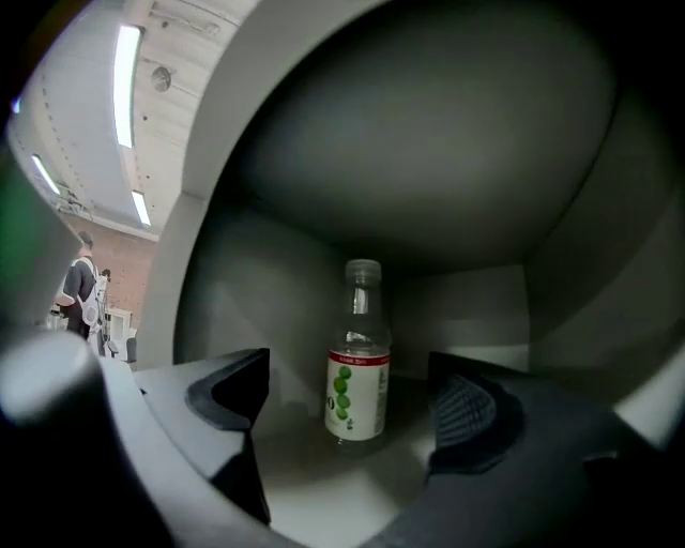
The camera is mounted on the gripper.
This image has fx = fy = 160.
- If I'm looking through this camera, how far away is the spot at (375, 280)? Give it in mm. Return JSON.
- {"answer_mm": 167}
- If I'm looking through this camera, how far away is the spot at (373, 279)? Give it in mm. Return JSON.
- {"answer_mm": 166}
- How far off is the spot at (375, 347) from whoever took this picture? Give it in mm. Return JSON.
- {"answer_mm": 139}
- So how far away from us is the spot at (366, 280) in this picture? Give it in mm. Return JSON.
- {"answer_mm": 164}
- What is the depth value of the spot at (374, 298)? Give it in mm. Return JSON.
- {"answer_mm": 164}
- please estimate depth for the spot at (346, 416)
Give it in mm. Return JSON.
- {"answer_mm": 117}
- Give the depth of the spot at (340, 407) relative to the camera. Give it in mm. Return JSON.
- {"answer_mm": 121}
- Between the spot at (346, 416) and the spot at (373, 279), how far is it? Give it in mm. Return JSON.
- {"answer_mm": 134}
